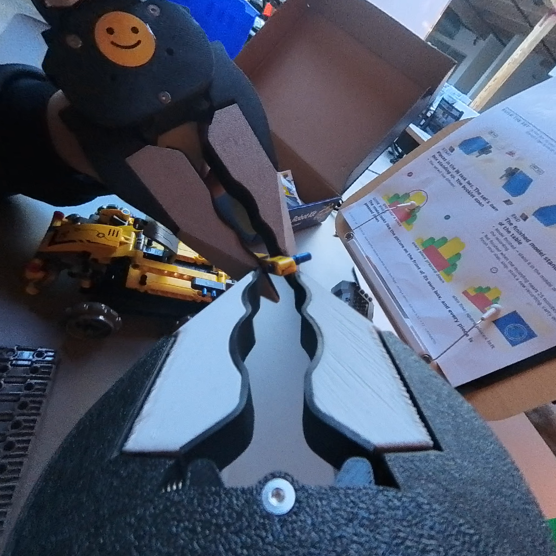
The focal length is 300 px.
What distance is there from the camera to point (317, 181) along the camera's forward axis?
0.57 metres

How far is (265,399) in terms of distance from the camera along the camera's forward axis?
27.3cm

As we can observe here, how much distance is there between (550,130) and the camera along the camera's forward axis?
360 millimetres

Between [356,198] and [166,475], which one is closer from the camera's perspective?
[166,475]

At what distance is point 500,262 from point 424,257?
0.253 feet

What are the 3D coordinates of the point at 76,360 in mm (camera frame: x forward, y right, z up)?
(222, -152, -65)

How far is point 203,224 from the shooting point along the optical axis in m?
0.15

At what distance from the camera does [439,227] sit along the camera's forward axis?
375 mm

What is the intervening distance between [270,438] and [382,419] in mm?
215

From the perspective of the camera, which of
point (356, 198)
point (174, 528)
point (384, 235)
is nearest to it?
point (174, 528)

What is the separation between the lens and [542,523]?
4.7cm

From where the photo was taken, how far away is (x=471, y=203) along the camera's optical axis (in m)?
0.37

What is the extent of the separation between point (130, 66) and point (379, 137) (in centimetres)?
48.6

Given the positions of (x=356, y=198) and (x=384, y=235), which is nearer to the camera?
(x=384, y=235)

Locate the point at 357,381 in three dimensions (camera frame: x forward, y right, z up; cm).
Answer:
(7.6, 2.1, -2.8)

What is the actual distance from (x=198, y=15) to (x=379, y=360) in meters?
0.79

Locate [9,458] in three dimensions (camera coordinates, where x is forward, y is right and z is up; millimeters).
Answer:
(165, -156, -106)

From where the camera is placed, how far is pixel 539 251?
0.31 meters

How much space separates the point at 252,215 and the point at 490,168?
352 millimetres

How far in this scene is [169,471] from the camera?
0.06 m

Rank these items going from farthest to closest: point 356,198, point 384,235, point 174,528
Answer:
point 356,198 > point 384,235 > point 174,528

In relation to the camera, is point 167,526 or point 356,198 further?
point 356,198

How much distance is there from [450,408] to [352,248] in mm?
350
